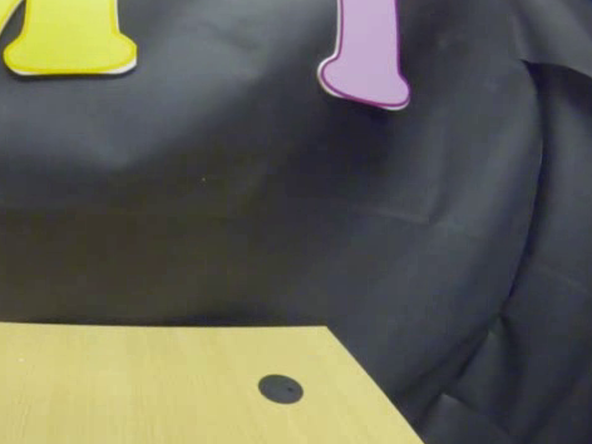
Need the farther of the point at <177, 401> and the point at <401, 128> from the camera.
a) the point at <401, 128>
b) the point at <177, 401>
a)
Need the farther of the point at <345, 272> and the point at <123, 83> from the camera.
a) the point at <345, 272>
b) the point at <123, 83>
a)
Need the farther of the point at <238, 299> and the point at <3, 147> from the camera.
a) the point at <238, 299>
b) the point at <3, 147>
a)
